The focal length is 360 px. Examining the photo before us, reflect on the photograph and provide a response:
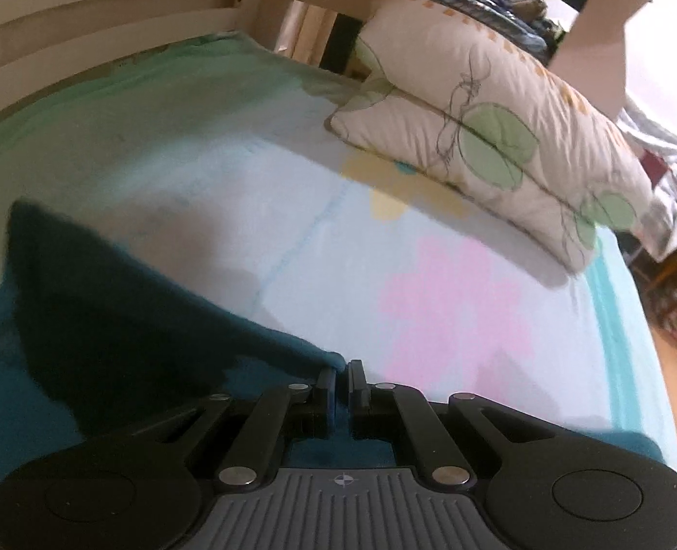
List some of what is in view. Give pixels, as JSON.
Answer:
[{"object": "teal pants", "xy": [104, 303]}]

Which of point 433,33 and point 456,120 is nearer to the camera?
point 433,33

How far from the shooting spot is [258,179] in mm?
429

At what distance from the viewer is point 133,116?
1.392 feet

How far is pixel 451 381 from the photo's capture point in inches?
13.18

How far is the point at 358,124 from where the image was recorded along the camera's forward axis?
23.68 inches

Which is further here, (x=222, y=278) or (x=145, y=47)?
(x=145, y=47)

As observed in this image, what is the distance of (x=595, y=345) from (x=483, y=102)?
435mm

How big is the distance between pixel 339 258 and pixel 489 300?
0.672 feet

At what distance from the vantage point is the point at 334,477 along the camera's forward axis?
60 mm

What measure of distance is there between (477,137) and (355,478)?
607 millimetres

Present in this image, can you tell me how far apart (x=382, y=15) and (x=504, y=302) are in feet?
1.581

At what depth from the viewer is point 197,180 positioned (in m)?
0.388

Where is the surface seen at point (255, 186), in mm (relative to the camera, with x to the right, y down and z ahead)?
(-100, -106, 417)

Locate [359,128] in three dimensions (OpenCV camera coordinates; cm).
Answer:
(3.6, -25.9, 60.3)

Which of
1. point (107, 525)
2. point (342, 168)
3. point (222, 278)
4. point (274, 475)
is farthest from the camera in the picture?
point (342, 168)

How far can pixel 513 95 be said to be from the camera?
47.3 cm

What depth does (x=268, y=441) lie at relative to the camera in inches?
2.76
